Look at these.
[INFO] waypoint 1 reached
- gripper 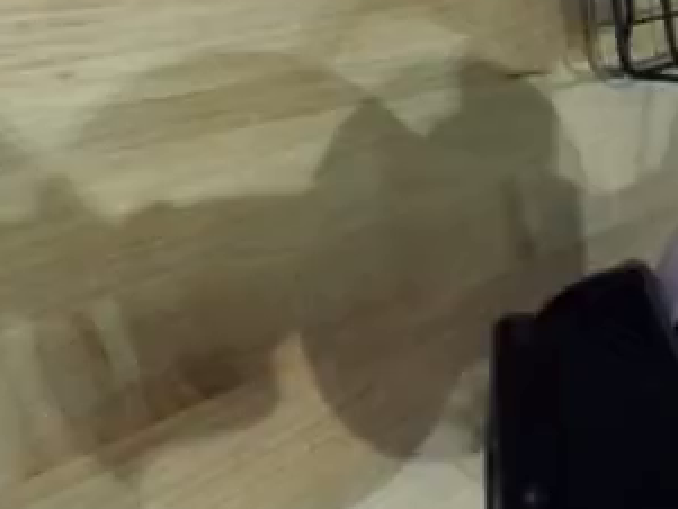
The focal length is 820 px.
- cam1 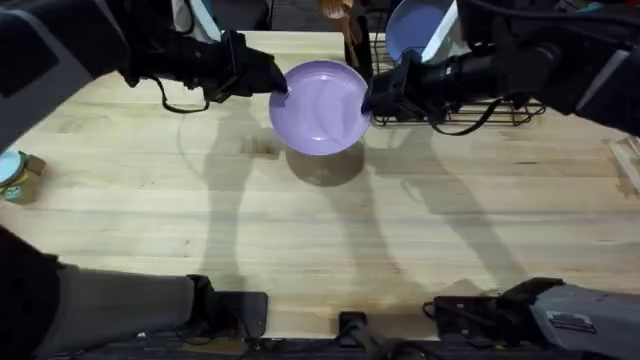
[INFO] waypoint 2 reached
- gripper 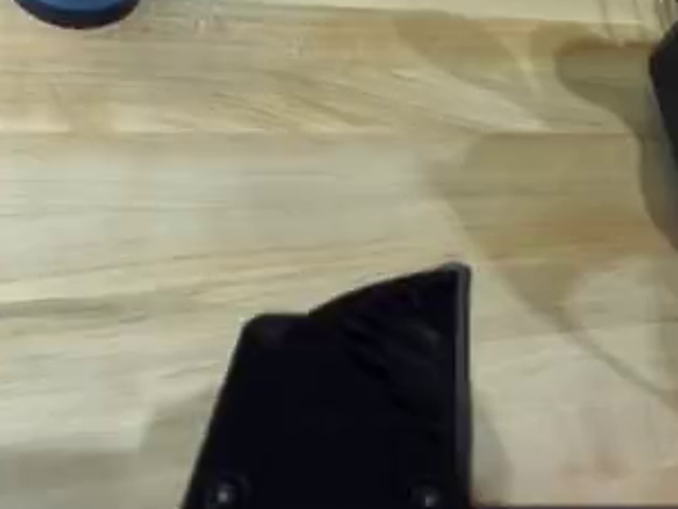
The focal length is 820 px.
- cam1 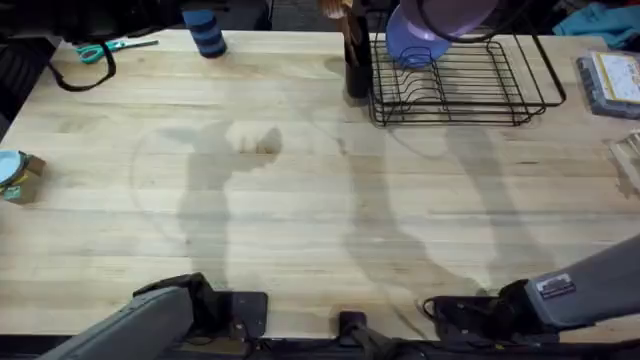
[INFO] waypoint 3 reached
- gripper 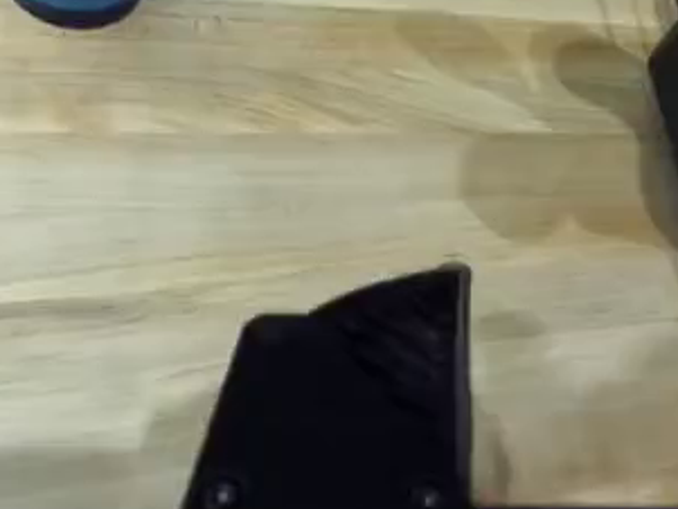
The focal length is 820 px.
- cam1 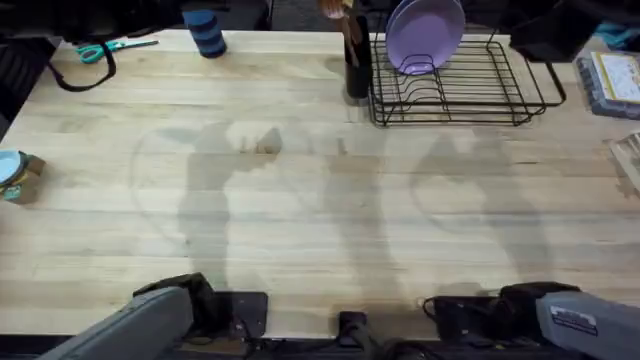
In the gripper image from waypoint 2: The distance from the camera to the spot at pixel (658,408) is 19.7 inches.
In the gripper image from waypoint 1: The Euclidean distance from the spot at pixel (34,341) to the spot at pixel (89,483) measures 2.0 inches.
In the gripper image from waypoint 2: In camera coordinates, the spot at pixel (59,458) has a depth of 16.6 inches.
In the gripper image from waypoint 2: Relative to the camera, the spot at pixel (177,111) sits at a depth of 19.3 inches.
